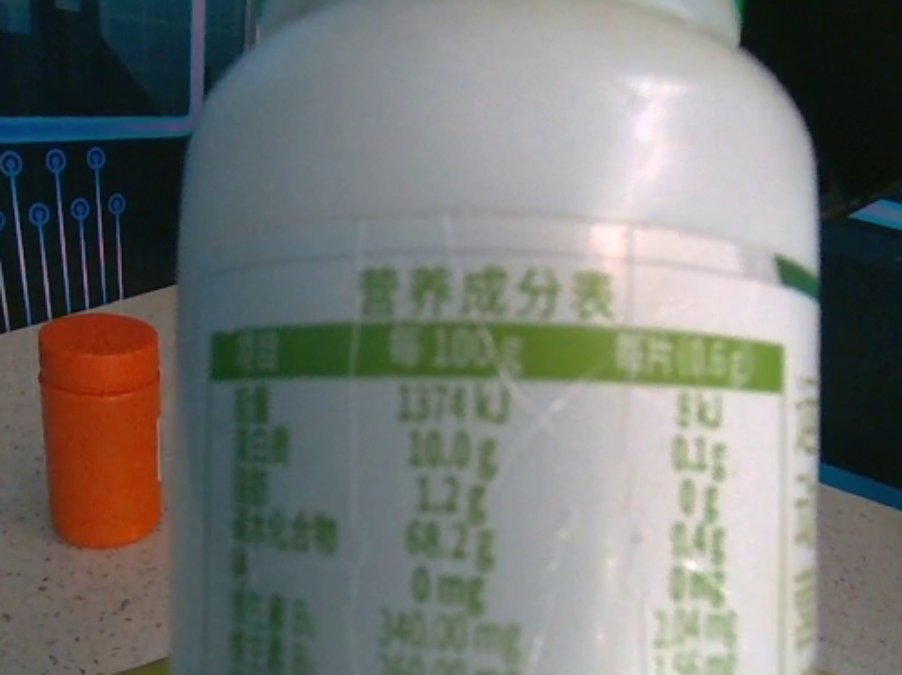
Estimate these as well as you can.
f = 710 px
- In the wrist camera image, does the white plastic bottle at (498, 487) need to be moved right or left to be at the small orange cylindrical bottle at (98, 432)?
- Left
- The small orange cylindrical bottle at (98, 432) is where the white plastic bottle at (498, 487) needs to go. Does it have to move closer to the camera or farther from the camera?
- Farther
